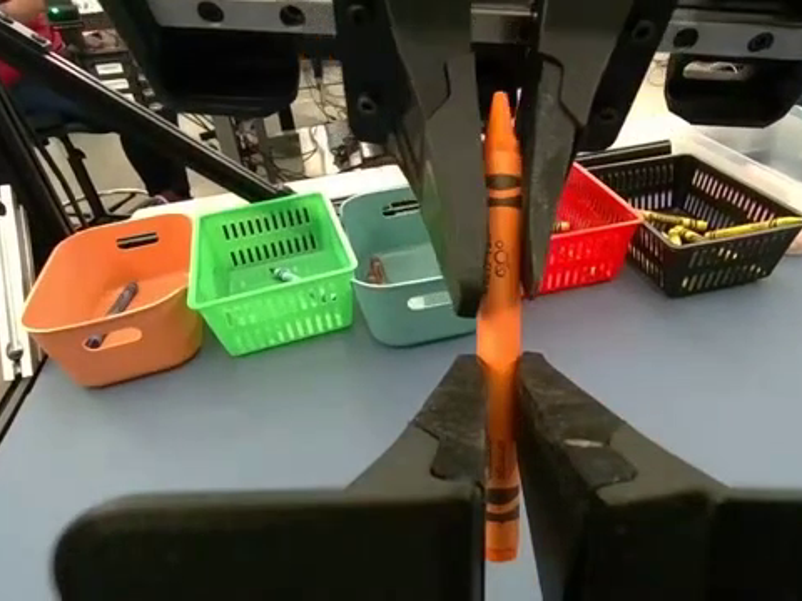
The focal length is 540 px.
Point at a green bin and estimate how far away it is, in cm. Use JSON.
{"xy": [273, 266], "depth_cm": 47.9}
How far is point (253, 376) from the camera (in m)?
0.370
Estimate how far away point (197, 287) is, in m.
0.366
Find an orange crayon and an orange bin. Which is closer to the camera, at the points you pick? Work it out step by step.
Orange crayon: pixel (500, 309), depth ≈ 10.1 cm
Orange bin: pixel (117, 348), depth ≈ 35.0 cm
Depths: 10.1 < 35.0
Closer to the camera: orange crayon
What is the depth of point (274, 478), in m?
0.298
